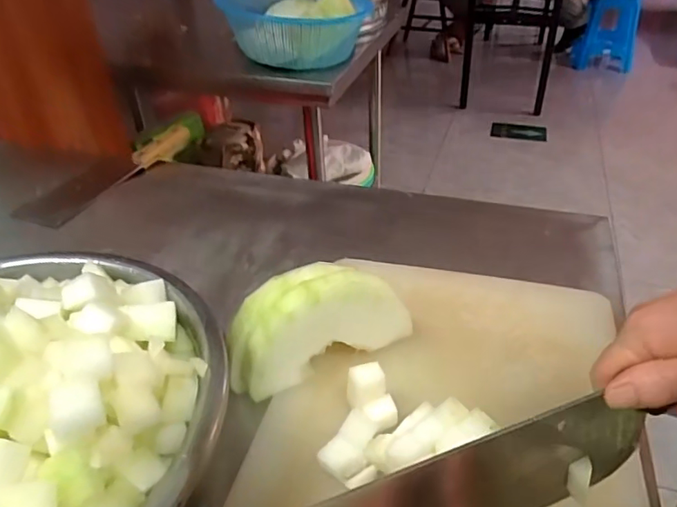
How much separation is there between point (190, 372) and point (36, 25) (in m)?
1.102

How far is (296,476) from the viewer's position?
1.449 feet

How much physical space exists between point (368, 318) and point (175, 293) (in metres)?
0.168

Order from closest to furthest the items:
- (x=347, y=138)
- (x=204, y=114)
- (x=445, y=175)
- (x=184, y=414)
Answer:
1. (x=184, y=414)
2. (x=204, y=114)
3. (x=445, y=175)
4. (x=347, y=138)

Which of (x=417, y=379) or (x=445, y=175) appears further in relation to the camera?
(x=445, y=175)

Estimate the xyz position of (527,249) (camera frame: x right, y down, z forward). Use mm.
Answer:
(235, -5, 643)

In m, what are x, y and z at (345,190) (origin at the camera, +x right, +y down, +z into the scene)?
(0.011, -0.092, 0.782)

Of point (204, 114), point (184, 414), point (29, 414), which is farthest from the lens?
point (204, 114)

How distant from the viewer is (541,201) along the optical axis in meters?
2.336

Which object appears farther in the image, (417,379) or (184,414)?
(417,379)

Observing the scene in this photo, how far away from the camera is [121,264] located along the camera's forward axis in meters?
0.498

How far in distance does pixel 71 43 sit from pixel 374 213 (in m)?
0.924

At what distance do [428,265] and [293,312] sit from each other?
0.227 m

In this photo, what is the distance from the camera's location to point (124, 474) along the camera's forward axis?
0.330 m

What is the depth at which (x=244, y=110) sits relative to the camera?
208.3 cm

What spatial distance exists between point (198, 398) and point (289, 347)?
103mm

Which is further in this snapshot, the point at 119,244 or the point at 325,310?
the point at 119,244

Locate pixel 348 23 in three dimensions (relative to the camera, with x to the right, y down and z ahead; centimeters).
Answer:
(2.4, -51.8, 119.9)

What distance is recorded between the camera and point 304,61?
4.092 feet

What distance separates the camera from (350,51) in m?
1.290

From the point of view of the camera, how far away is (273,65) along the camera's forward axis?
1.273 m

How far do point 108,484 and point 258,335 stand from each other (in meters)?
0.162

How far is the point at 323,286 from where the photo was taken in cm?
44.9
